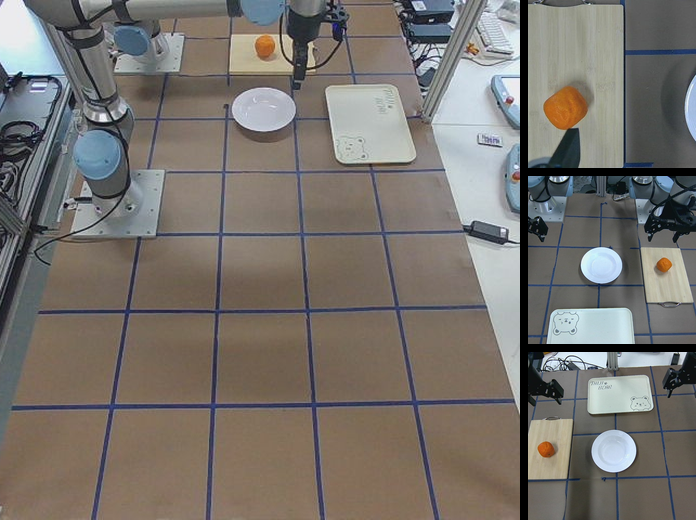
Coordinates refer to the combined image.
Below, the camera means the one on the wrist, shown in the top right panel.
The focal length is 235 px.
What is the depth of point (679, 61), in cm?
48.3
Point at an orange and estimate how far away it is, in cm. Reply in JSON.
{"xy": [565, 108], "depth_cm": 42.4}
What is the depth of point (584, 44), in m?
0.466
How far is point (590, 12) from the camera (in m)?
0.461
